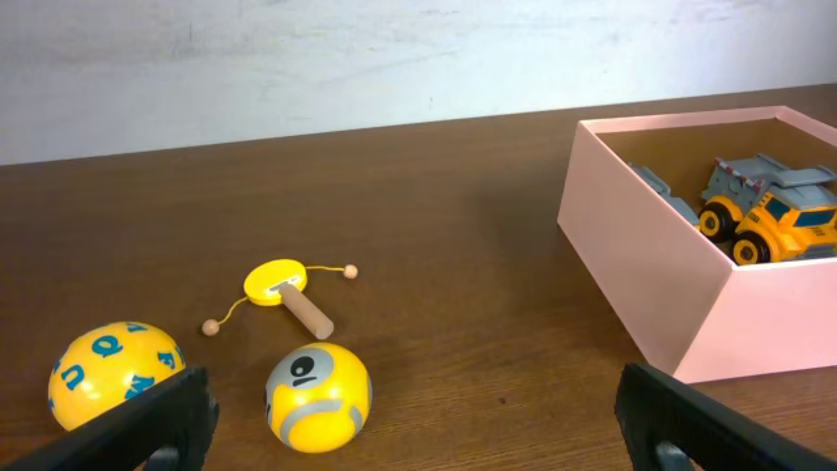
Input: If the gripper drifted off the toy vehicle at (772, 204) and ended up over the yellow ball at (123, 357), which way did it drift, right or left?
A. right
B. left
Output: B
Input: After a vertical cut through the gripper's center, which piece, right or left, should I keep to hold on to the toy vehicle?
A. right
B. left
Output: A
